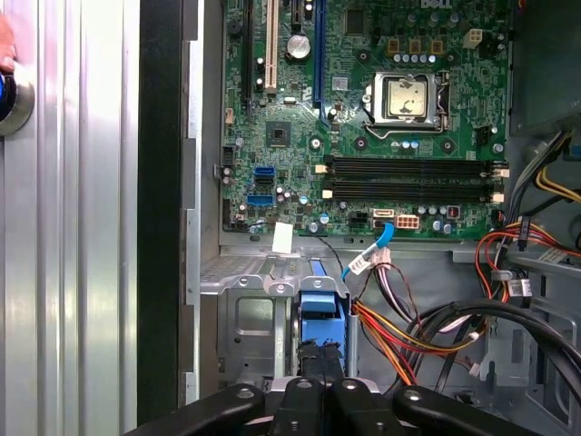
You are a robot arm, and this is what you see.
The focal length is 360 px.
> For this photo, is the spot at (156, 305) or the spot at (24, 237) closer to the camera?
the spot at (156, 305)
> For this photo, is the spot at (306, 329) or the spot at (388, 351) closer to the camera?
the spot at (306, 329)
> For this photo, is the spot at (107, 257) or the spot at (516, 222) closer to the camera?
the spot at (516, 222)
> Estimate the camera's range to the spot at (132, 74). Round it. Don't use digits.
thirty-three centimetres
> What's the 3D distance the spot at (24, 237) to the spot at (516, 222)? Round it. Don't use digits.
forty-four centimetres
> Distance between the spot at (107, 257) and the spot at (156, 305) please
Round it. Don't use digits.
twenty-one centimetres
